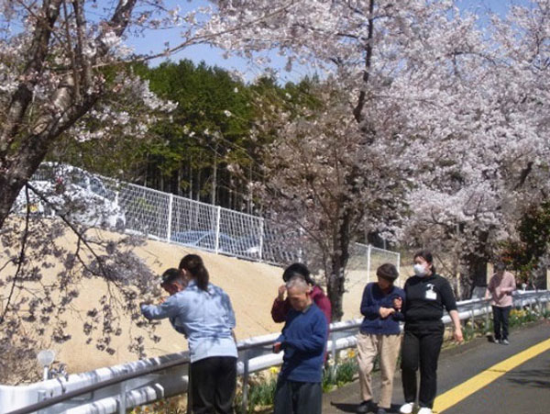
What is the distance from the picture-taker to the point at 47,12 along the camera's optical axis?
760cm

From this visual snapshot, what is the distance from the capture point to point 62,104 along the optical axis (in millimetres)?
7797

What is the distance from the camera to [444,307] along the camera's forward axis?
9.88 m

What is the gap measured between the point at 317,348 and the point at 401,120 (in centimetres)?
691

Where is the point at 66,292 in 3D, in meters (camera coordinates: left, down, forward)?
(2.26, 0.93, 10.17)

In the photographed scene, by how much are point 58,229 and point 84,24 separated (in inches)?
123

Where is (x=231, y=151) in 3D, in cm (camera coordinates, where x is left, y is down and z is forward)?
(78, -100, 1675)

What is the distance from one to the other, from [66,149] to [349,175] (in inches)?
206

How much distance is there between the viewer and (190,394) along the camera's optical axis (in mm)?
7949

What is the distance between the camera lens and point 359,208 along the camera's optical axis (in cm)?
1406

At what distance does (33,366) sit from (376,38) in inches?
245

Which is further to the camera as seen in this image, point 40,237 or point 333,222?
point 333,222

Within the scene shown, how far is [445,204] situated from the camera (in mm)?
19016

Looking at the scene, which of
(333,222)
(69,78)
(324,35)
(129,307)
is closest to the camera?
(69,78)

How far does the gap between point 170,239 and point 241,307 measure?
9.57ft

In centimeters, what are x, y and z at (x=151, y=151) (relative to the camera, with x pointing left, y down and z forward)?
(173, -77, 1312)

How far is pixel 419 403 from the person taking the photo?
9695mm

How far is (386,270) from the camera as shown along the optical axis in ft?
31.7

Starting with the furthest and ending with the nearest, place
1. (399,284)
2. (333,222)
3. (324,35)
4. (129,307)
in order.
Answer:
(399,284)
(333,222)
(324,35)
(129,307)

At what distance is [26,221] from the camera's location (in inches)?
381

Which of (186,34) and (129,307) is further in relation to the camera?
(129,307)

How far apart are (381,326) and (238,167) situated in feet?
21.5
